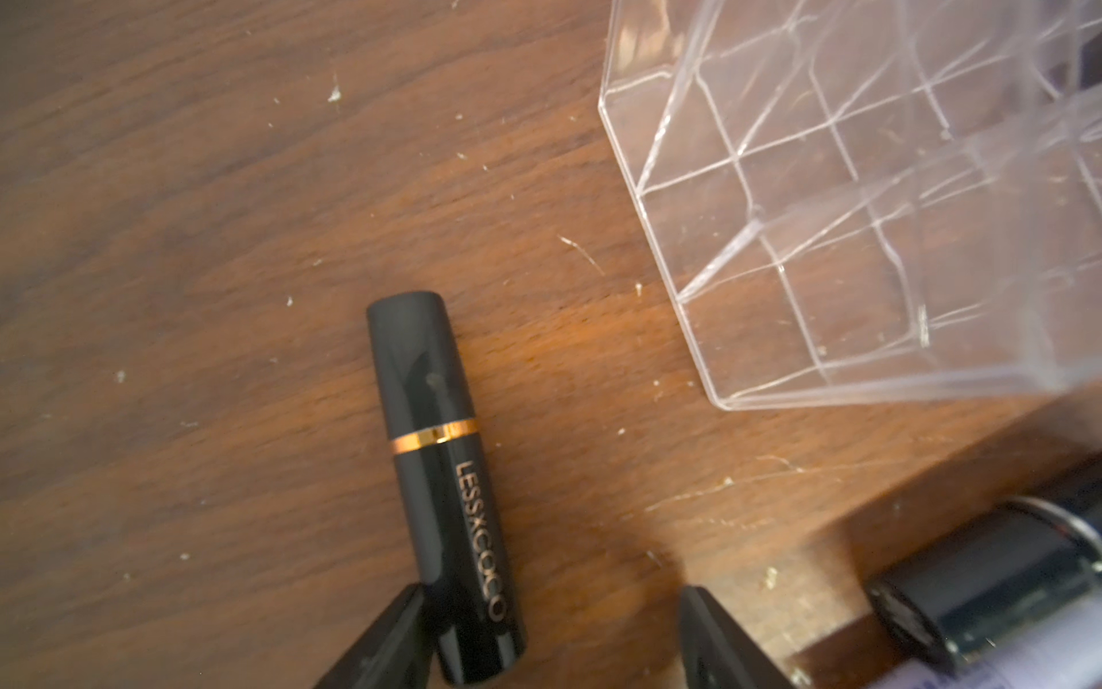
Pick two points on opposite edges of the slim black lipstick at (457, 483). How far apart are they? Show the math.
Real size ≈ 2.0 cm
Opposite edges: (402, 496), (488, 477)
Size in pixels = sqrt((488 - 402)^2 + (496 - 477)^2) = 88 px
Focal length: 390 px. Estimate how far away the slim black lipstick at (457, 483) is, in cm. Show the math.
Depth = focal length * real size / size in pixels = 390 * 2.0 / 88 = 8.9 cm
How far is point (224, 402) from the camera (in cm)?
10.4
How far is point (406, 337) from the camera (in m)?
0.09
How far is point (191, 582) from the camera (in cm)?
9.9
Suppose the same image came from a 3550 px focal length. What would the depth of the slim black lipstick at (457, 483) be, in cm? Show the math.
Depth = focal length * real size / size in pixels = 3550 * 2.0 / 88 = 80.7 cm
